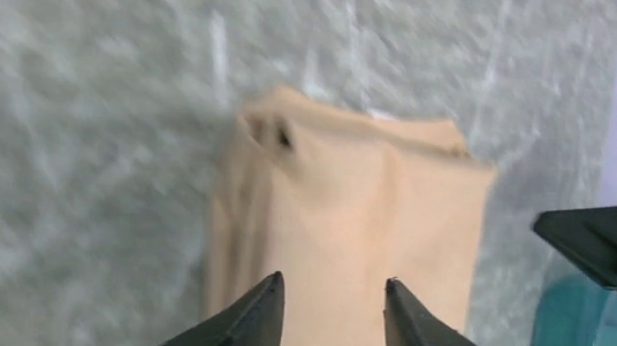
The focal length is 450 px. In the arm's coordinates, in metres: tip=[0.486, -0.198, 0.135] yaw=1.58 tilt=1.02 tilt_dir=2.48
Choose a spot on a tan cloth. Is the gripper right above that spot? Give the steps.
Tan cloth: pixel (334, 197)
Where the gripper would land: (175, 241)
Error right in the picture ~ 0.085 m
Error up in the picture ~ 0.021 m
Picture right, in the arm's axes = (cos(yaw), sin(yaw)) = (cos(1.58), sin(1.58)) = (-0.009, 1.000)
Picture up, in the arm's axes = (-sin(yaw), cos(yaw)) = (-1.000, -0.009)
Move = error right * picture right + error up * picture up = 0.085 * (-0.009, 1.000) + 0.021 * (-1.000, -0.009) = (-0.022, 0.085) m
Target = tip + move = (0.486, -0.198) + (-0.022, 0.085) = (0.464, -0.113) m
Length of the move = sqrt((-0.022)**2 + 0.085**2) = 0.088 m
Lined up (within 0.02 m)? 0.088 >= 0.02, so no
